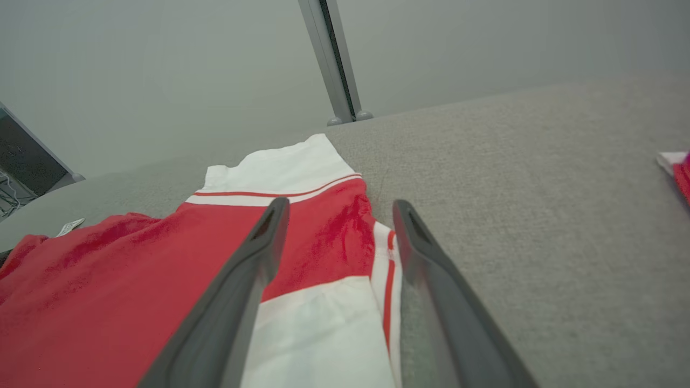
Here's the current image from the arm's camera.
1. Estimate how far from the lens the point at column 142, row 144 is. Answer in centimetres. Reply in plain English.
Estimated at 75.0 cm.
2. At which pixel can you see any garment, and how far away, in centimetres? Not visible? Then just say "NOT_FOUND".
column 108, row 279, 18.7 cm
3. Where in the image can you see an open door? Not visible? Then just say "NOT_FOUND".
NOT_FOUND
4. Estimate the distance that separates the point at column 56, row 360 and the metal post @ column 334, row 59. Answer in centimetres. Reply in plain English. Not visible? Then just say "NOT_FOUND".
Looks like 56.5 cm.
